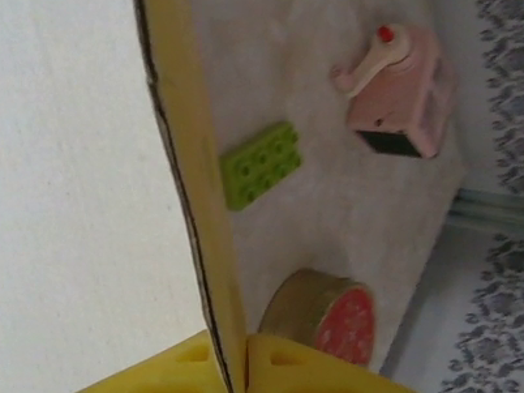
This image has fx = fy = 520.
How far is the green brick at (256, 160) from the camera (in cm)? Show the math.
True size ~ 3.1 cm
Endpoints: (246, 142), (272, 186)
Apparent size = sqrt((272 - 246)**2 + (186 - 142)**2) = 51 px
Depth = focal length * true size / apparent size = 520 * 3.1 / 51 = 31.6 cm
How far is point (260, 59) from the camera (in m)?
0.303
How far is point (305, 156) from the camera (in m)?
0.353
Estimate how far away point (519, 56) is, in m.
0.502
